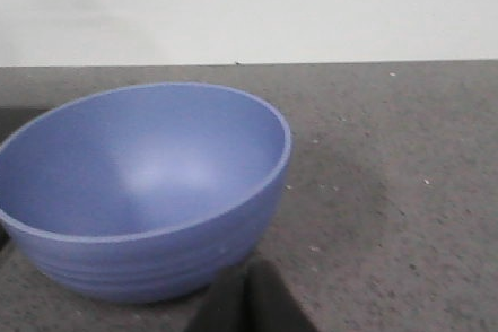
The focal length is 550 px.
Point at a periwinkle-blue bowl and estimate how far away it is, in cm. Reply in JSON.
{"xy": [138, 189], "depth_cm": 34.5}
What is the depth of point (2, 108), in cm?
47.4
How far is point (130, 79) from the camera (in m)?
0.528
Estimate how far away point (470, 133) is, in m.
0.407
